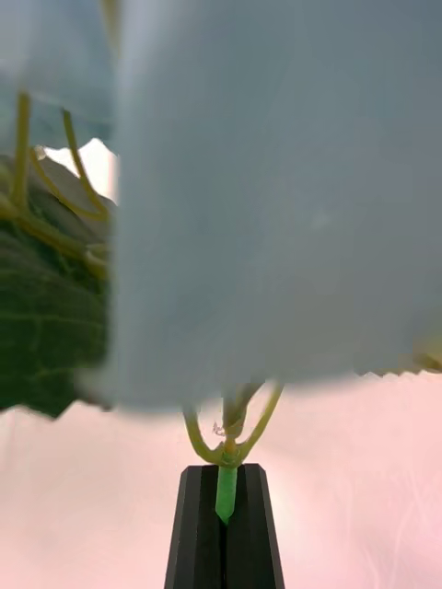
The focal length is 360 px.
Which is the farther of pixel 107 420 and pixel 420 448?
pixel 107 420

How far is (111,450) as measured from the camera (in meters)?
0.228

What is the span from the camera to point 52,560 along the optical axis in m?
0.245

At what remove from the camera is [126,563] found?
229 mm

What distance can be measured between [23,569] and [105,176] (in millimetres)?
276

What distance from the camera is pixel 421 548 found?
18.3 centimetres

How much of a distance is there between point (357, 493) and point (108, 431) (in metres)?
0.150

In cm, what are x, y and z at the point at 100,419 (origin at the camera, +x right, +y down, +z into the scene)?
(-7.4, 7.9, 22.9)

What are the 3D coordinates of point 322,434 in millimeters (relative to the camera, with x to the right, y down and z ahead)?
(57, 75, 194)

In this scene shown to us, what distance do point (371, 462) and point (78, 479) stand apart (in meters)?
0.182

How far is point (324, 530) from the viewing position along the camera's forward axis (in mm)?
196

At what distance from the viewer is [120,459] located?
227mm

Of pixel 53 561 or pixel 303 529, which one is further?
pixel 53 561

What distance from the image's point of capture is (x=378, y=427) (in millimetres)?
186

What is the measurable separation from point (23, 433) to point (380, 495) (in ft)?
0.743

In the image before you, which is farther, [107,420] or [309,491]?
[107,420]

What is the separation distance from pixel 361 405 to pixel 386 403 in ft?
0.040

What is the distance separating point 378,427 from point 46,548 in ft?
0.769

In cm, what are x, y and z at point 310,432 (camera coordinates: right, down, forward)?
(5.1, 7.4, 19.5)

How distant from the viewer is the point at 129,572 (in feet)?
0.753

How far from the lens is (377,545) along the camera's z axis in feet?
0.619
